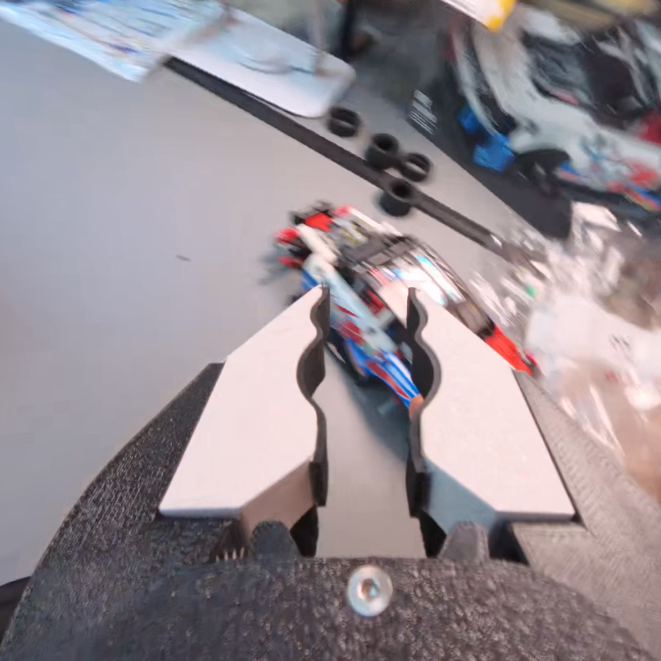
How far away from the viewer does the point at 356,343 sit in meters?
0.295

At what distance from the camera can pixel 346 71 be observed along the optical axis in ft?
1.761

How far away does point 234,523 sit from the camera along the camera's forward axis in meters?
0.065

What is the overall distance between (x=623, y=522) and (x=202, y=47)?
61.9 centimetres

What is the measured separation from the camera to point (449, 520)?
0.071 m

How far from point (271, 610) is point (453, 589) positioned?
23mm

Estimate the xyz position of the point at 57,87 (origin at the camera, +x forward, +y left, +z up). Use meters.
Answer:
(0.414, 0.269, 0.247)

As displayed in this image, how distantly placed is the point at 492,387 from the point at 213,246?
0.314 metres

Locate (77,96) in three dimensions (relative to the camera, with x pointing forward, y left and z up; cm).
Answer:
(41.2, 25.0, 23.7)

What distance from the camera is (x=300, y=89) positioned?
49.3cm

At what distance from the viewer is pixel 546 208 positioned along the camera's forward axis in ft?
1.395

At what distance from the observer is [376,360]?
0.277 metres

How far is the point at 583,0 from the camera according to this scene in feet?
0.990

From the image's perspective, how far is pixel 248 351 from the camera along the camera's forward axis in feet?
0.336

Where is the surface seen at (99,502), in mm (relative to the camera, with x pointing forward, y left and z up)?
(69, 38, -29)

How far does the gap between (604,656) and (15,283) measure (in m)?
0.376

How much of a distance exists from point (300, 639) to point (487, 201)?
0.504 m
